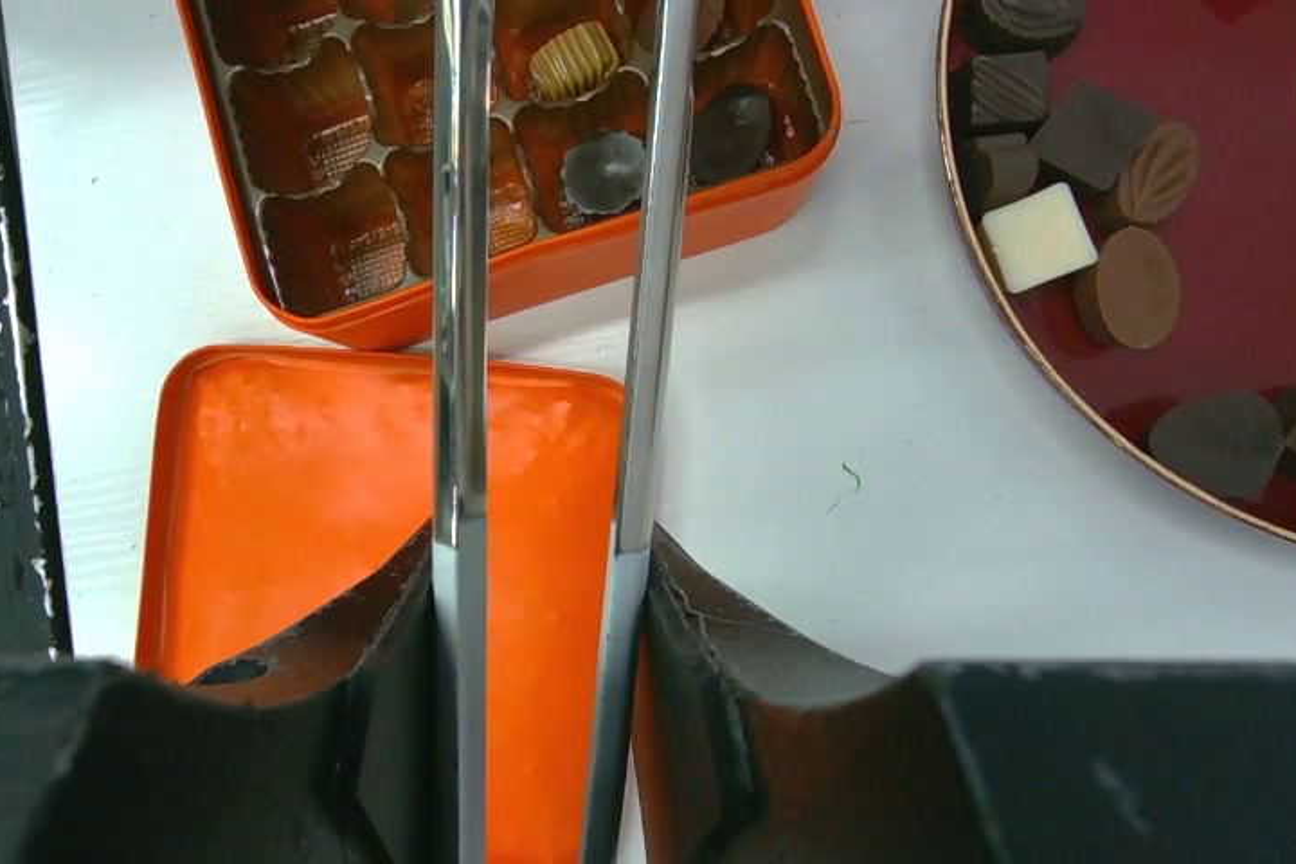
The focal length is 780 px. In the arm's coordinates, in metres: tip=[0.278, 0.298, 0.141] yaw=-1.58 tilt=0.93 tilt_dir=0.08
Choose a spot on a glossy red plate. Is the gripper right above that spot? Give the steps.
Glossy red plate: pixel (1201, 58)
Where the gripper would land: (589, 495)
Offset right in the image: about 0.200 m
Offset up in the image: about 0.141 m
Image right, in the arm's axes = (cos(yaw), sin(yaw)) = (cos(-1.58), sin(-1.58)) = (-0.009, -1.000)
Image up, in the arm's axes = (-sin(yaw), cos(yaw)) = (1.000, -0.009)
Move = offset right * image right + offset up * image up = 0.200 * (-0.009, -1.000) + 0.141 * (1.000, -0.009) = (0.139, -0.201) m
Target = tip + move = (0.278, 0.298) + (0.139, -0.201) = (0.417, 0.097) m
Length of the move = sqrt(0.139^2 + (-0.201)^2) = 0.244 m
Lined up (within 0.02 m)? 0.244 >= 0.02, so no
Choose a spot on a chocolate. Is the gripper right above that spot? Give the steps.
Chocolate: pixel (1127, 296)
Where the gripper would land: (589, 495)
Offset right in the image: about 0.167 m
Offset up in the image: about 0.063 m
Image right, in the arm's axes = (cos(yaw), sin(yaw)) = (cos(-1.58), sin(-1.58)) = (-0.009, -1.000)
Image up, in the arm's axes = (-sin(yaw), cos(yaw)) = (1.000, -0.009)
Move = offset right * image right + offset up * image up = 0.167 * (-0.009, -1.000) + 0.063 * (1.000, -0.009) = (0.061, -0.168) m
Target = tip + move = (0.278, 0.298) + (0.061, -0.168) = (0.339, 0.130) m
Length of the move = sqrt(0.061^2 + (-0.168)^2) = 0.179 m
Lined up (within 0.02 m)? 0.179 >= 0.02, so no
